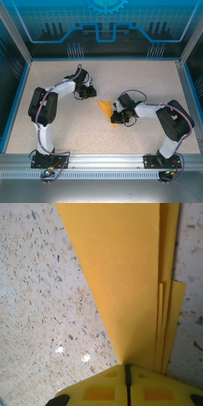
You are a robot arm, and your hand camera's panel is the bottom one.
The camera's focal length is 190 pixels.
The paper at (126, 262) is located 6 cm from the end effector's fingertips.
